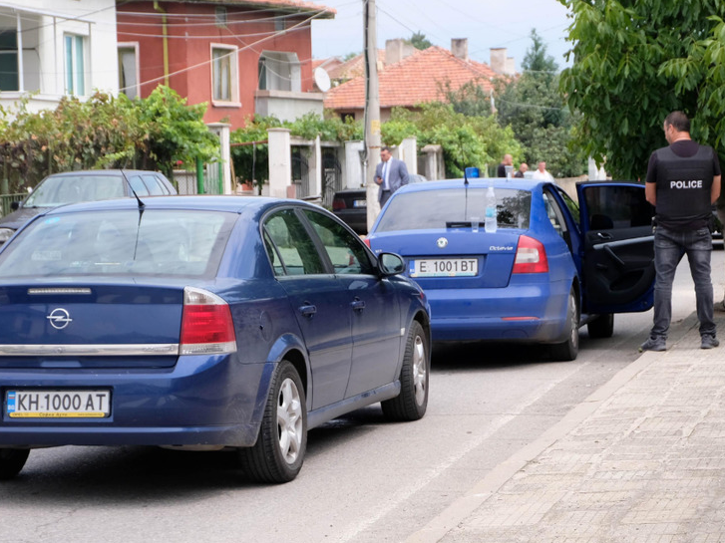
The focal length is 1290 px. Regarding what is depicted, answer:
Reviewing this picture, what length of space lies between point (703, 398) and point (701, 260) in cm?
268

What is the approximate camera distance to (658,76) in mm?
12281

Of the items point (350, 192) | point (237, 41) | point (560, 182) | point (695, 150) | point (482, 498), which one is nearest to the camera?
point (482, 498)

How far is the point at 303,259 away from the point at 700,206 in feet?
15.7

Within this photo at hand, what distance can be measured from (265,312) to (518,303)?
457 centimetres

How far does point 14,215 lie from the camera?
20.0 metres

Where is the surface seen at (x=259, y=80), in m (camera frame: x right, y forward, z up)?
(-3.59, 45.01, 6.70)

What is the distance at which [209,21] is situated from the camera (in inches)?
1642

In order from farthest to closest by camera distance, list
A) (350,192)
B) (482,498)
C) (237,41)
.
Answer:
1. (237,41)
2. (350,192)
3. (482,498)

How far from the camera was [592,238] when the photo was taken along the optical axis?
12135mm

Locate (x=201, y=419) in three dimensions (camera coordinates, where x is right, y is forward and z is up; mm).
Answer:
(-768, 6147, -710)

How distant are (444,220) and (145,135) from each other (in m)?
17.2

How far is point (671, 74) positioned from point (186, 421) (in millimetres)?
7508

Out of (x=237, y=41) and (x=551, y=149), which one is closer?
(x=237, y=41)

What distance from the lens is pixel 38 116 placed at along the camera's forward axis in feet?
79.5

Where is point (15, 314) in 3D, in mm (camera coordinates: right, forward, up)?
(-1695, 6263, -209)

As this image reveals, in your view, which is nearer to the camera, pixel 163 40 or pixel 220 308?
pixel 220 308

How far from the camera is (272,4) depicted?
143ft

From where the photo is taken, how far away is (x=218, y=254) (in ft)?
21.7

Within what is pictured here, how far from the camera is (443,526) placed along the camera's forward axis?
18.2 feet

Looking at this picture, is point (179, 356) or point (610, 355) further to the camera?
point (610, 355)

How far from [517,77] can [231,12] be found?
25319 mm

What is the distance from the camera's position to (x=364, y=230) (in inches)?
1341
